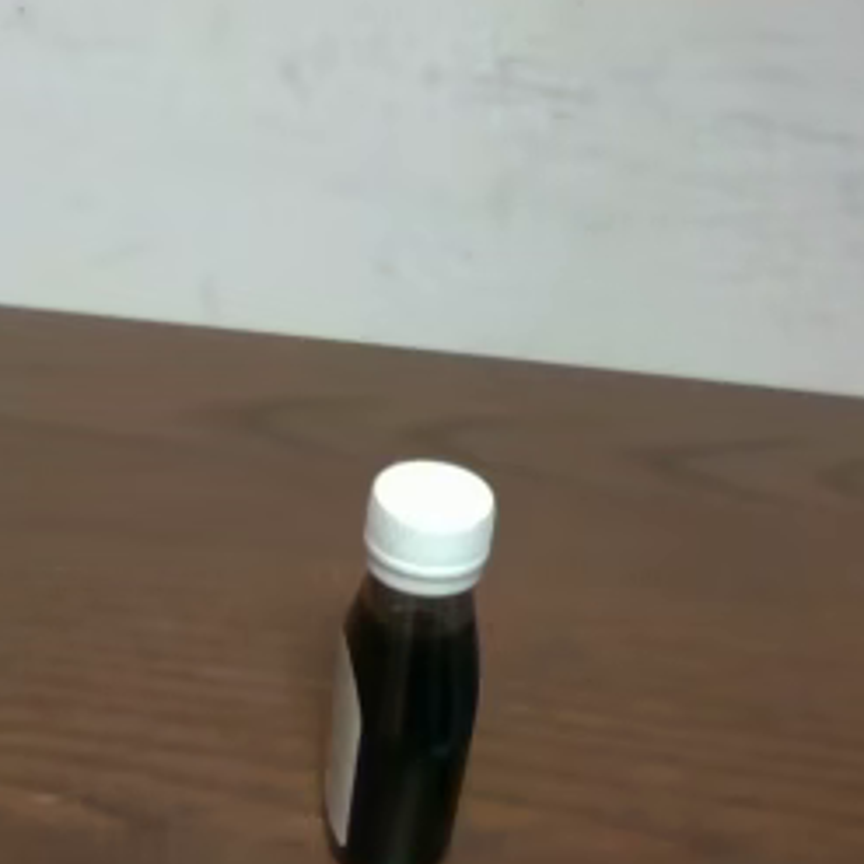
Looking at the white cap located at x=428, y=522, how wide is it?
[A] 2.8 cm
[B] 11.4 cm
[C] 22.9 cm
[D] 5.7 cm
A
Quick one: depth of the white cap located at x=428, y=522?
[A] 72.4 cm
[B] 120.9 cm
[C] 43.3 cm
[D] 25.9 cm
D
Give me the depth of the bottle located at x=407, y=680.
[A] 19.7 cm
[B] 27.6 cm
B
